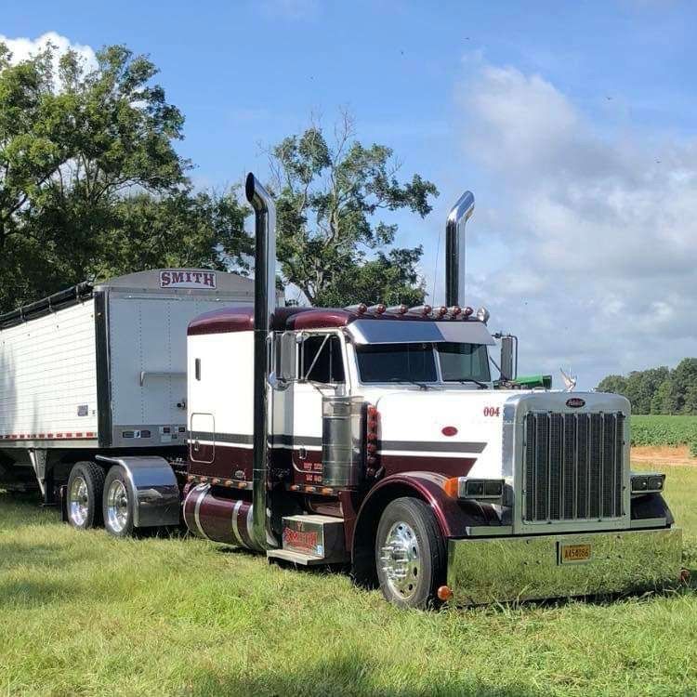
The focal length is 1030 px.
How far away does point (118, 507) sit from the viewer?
43.8 ft

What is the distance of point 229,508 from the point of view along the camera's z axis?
431 inches

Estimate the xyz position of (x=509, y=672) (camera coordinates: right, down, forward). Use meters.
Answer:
(0.97, 1.95, 6.21)

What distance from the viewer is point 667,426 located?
57.7 m

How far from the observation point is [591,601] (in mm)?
8445

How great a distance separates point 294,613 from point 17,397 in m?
10.6

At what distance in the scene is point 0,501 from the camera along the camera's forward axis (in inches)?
747

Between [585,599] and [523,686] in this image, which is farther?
[585,599]

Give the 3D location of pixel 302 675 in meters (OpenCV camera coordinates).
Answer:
(-0.28, 1.96, 6.17)

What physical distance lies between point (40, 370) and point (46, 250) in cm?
1155

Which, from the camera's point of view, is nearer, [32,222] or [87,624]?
[87,624]

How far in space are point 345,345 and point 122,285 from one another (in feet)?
16.2

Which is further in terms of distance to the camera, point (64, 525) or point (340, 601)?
point (64, 525)

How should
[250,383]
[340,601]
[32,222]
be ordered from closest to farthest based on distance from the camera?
[340,601], [250,383], [32,222]

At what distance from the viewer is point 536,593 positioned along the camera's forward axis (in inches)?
312

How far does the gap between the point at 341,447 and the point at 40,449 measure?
8231mm

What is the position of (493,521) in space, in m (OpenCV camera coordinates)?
(1.12, 1.35, 8.01)

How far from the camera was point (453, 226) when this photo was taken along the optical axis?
12.9 metres

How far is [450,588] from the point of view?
7.68 meters

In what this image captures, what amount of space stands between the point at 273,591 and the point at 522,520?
7.34ft

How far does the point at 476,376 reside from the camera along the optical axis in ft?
33.6

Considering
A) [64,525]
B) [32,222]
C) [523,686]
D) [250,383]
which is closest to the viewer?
[523,686]

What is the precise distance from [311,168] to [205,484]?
24.9 metres
